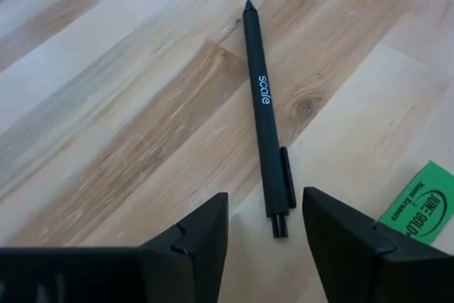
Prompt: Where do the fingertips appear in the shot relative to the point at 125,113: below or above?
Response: In the shot, the fingertips are below the point at 125,113.

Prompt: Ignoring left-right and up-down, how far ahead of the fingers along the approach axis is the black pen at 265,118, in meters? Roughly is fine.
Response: About 0.04 meters, forward only.

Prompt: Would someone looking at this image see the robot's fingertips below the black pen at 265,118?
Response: Yes.

